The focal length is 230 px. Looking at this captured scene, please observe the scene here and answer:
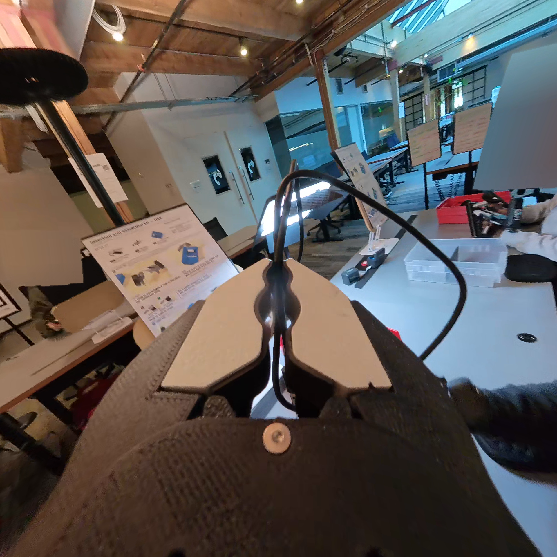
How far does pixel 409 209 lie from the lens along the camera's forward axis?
3895 mm

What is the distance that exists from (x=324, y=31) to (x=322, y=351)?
6258 mm

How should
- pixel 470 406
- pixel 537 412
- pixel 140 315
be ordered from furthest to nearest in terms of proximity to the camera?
pixel 140 315, pixel 537 412, pixel 470 406

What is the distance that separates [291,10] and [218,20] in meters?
1.666

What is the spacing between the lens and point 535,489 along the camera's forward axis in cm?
36.9

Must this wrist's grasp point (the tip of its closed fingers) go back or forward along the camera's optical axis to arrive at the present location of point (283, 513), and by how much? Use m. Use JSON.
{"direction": "back", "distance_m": 0.104}

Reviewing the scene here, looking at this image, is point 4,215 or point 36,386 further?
point 4,215

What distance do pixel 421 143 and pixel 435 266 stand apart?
1817mm

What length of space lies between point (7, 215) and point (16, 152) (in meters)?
1.483

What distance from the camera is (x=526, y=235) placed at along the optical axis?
89.7cm

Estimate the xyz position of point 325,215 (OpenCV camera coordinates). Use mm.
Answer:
(180, -245, 906)

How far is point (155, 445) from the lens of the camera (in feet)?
0.159

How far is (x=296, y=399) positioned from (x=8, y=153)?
6.186 m

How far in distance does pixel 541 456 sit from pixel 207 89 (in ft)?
20.755

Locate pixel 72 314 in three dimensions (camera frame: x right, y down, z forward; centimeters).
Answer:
(-122.9, 21.7, 139.4)

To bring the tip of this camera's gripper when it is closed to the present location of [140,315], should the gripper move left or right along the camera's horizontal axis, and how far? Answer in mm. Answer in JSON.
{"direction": "left", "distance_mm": 322}

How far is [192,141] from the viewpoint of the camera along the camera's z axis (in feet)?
15.812

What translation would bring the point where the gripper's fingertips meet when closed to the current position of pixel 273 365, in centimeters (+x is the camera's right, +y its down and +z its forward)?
(-0.3, 6.8, 1.4)

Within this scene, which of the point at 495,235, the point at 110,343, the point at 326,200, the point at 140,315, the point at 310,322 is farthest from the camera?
the point at 110,343

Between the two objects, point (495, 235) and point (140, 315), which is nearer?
point (140, 315)

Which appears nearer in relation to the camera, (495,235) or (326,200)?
(326,200)

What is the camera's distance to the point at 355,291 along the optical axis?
1.044 meters

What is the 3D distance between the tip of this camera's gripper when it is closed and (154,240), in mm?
590

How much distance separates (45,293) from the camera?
1300 millimetres

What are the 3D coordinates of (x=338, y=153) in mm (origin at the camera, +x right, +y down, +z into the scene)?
(299, -616, 1155)

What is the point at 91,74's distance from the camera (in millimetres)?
3710

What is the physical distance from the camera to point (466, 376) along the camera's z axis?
1.821 ft
